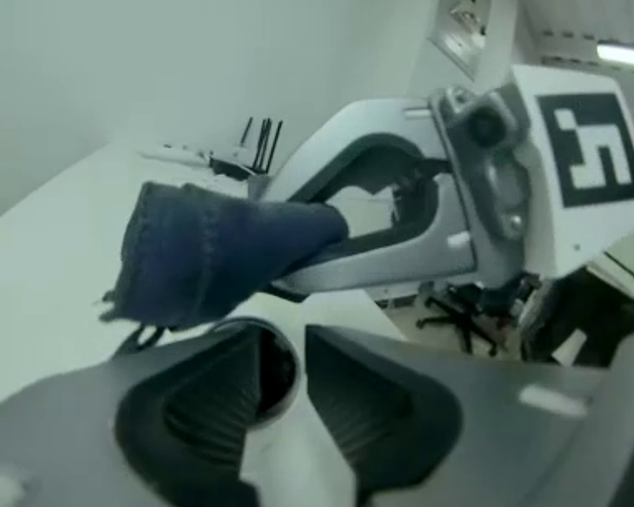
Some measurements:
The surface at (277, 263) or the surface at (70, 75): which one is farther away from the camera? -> surface at (70, 75)
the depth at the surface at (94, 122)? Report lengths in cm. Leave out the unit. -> 58.4
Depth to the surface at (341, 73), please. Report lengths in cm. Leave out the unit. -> 94.0
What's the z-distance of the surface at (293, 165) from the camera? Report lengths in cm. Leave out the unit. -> 11.5
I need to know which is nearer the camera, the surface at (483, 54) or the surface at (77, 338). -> surface at (77, 338)
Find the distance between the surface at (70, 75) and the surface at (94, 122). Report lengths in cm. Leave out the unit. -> 19.1
